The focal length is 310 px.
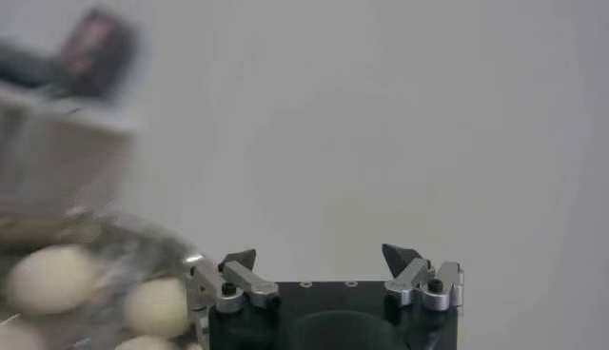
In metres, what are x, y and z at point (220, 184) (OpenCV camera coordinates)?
(-0.190, 0.009, 0.689)

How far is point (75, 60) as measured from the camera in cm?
101.9

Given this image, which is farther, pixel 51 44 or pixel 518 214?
pixel 51 44

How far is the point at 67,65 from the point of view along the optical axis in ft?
3.39

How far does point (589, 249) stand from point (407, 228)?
21.4 centimetres

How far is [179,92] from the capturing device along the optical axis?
815 mm

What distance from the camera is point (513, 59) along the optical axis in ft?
1.49

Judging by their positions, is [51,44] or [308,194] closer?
[308,194]

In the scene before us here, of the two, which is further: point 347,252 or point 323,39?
point 323,39

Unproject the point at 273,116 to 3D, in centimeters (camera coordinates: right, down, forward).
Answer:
(-6.9, -13.4, 65.4)

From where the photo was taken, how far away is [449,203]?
46.1cm

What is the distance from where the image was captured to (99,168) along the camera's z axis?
93.2 cm

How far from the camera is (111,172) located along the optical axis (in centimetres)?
89.6

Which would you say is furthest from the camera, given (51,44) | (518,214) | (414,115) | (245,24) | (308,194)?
(51,44)

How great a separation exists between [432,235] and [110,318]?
1.402 ft

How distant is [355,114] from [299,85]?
146mm

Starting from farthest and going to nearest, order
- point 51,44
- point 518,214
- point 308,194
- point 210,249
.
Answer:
point 51,44 → point 210,249 → point 308,194 → point 518,214

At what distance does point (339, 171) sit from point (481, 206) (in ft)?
0.76

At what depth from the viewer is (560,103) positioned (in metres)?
0.41

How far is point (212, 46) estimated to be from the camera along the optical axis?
31.01 inches

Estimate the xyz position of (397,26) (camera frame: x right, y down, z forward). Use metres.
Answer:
(0.161, -0.275, 0.554)

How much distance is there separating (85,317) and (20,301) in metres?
0.06

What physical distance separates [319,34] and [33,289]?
23.55 inches
